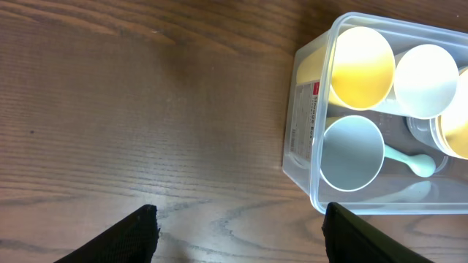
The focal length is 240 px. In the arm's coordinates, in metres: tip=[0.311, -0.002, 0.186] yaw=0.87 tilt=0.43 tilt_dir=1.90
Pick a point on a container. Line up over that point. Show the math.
Container: pixel (414, 191)
Going straight down, the gripper lands at: (198, 148)
Offset right in the picture ≈ 0.303 m
Offset up in the picture ≈ -0.064 m
Picture right, in the arm's axes = (cos(yaw), sin(yaw)) = (cos(0.87), sin(0.87)) = (0.645, 0.764)
Picture up, in the arm's axes = (-sin(yaw), cos(yaw)) = (-0.764, 0.645)
Move = offset right × picture right + offset up × picture up = 0.303 × (0.645, 0.764) + (-0.064) × (-0.764, 0.645) = (0.244, 0.190) m
Target = tip + move = (0.311, -0.002) + (0.244, 0.190) = (0.555, 0.188) m
Distance to move = √(0.244² + 0.190²) = 0.309 m
Lined up before the move (within 0.02 m)? 0.309 ≥ 0.02, so no
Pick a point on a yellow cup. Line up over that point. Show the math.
Yellow cup: pixel (363, 72)
Going straight down, the gripper lands at: (198, 148)
Offset right in the picture ≈ 0.168 m
Offset up in the picture ≈ 0.088 m
Picture right, in the arm's axes = (cos(yaw), sin(yaw)) = (cos(0.87), sin(0.87)) = (0.645, 0.764)
Picture up, in the arm's axes = (-sin(yaw), cos(yaw)) = (-0.764, 0.645)
Move = offset right × picture right + offset up × picture up = 0.168 × (0.645, 0.764) + 0.088 × (-0.764, 0.645) = (0.041, 0.185) m
Target = tip + move = (0.311, -0.002) + (0.041, 0.185) = (0.352, 0.183) m
Distance to move = √(0.041² + 0.185²) = 0.189 m
Lined up before the move (within 0.02 m)? 0.189 ≥ 0.02, so no
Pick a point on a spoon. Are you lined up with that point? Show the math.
Spoon: pixel (421, 164)
Going straight down, the gripper lands at: (198, 148)
Offset right in the picture ≈ 0.329 m
Offset up in the picture ≈ -0.029 m
Picture right, in the arm's axes = (cos(yaw), sin(yaw)) = (cos(0.87), sin(0.87)) = (0.645, 0.764)
Picture up, in the arm's axes = (-sin(yaw), cos(yaw)) = (-0.764, 0.645)
Move = offset right × picture right + offset up × picture up = 0.329 × (0.645, 0.764) + (-0.029) × (-0.764, 0.645) = (0.234, 0.233) m
Target = tip + move = (0.311, -0.002) + (0.234, 0.233) = (0.545, 0.231) m
Distance to move = √(0.234² + 0.233²) = 0.330 m
Lined up (within 0.02 m)? 0.330 ≥ 0.02, so no
